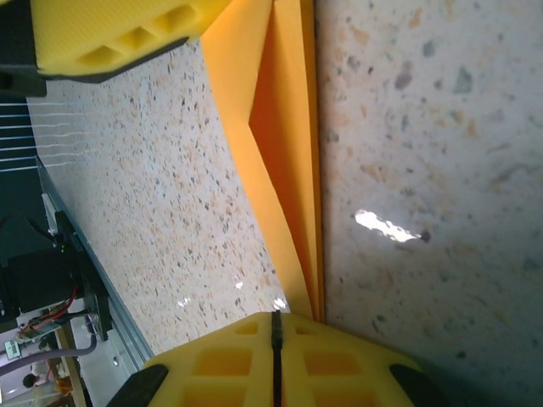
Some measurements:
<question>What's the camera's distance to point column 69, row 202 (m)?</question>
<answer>0.384</answer>
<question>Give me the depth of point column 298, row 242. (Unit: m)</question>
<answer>0.081</answer>
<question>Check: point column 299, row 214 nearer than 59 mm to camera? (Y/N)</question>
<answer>N</answer>
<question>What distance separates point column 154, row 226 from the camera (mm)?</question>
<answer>171</answer>
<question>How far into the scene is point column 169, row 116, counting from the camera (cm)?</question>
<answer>13.0</answer>
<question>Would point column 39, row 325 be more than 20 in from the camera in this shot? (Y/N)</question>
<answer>N</answer>
